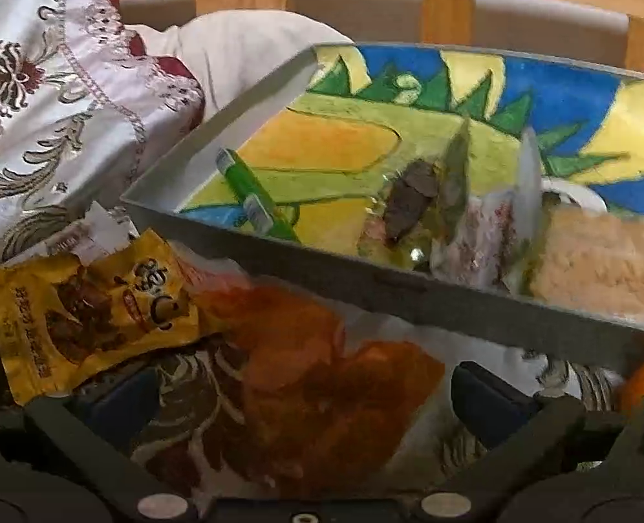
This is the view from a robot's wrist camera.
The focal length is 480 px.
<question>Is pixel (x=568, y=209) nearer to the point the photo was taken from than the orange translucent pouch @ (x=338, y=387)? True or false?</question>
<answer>false</answer>
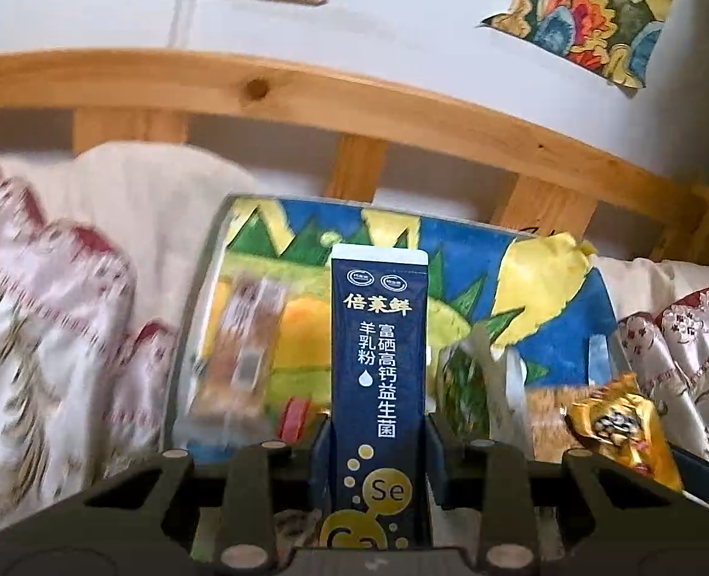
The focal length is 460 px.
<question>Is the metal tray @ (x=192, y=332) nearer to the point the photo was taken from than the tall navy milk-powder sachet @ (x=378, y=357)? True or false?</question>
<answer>false</answer>
